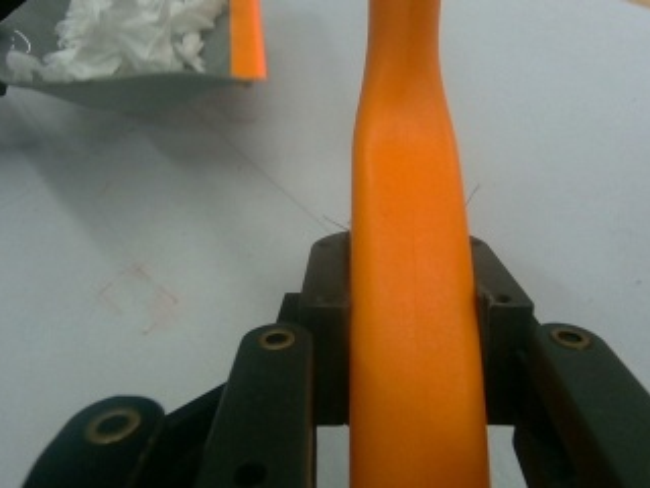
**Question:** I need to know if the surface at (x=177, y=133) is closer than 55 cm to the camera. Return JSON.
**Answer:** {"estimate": true}

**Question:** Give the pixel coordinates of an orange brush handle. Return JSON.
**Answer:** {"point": [413, 253]}

